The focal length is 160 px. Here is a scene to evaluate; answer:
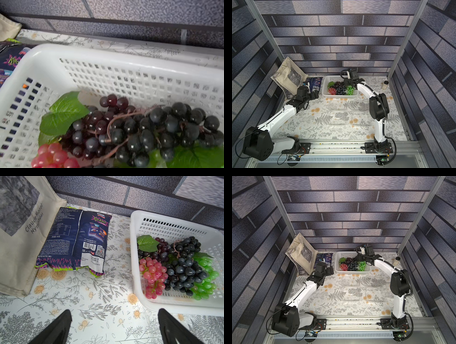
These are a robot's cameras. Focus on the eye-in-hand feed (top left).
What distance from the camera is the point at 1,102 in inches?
9.59

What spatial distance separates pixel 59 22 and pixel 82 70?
240mm

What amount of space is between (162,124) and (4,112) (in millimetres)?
217

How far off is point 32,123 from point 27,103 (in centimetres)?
3.1

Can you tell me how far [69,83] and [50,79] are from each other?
1.18 inches

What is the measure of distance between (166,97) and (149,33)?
7.08 inches

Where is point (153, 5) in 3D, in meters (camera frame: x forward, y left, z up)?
(0.289, -0.079, 0.132)

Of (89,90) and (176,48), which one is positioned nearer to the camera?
(89,90)

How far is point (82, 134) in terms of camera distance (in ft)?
0.783

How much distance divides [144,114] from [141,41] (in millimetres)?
203

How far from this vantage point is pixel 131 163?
0.180 m

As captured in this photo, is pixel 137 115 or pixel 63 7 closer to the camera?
pixel 137 115

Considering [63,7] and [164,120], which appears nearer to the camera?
[164,120]

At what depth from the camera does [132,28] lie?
0.353 meters

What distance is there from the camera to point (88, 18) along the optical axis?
386mm

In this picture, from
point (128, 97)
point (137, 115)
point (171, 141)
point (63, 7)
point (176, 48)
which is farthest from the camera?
point (63, 7)

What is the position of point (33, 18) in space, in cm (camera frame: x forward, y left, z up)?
(47.9, 19.7, 15.6)

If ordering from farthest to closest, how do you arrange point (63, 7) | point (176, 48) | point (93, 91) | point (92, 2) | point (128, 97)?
point (63, 7), point (92, 2), point (176, 48), point (93, 91), point (128, 97)

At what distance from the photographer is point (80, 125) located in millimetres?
244

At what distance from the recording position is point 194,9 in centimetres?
26.2

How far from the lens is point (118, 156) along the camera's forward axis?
0.178m

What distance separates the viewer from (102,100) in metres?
0.266

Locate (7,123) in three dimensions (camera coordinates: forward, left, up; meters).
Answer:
(0.246, 0.142, -0.054)
